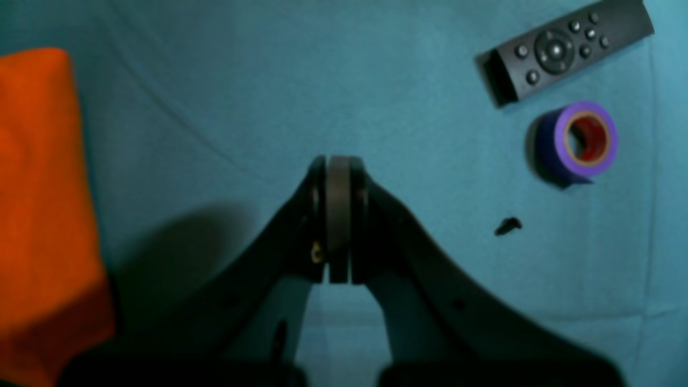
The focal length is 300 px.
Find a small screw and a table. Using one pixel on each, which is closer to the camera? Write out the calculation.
Small screw: pixel (508, 226), depth ≈ 20.1 cm
Table: pixel (215, 108), depth ≈ 16.5 cm
Depths: 16.5 < 20.1
Closer to the camera: table
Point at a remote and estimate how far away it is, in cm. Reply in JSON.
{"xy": [564, 51], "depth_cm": 19.5}
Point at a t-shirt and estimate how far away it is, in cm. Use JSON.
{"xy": [43, 188], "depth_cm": 14.0}
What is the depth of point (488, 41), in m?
0.202
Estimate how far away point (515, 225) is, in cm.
20.1
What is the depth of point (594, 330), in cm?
21.5
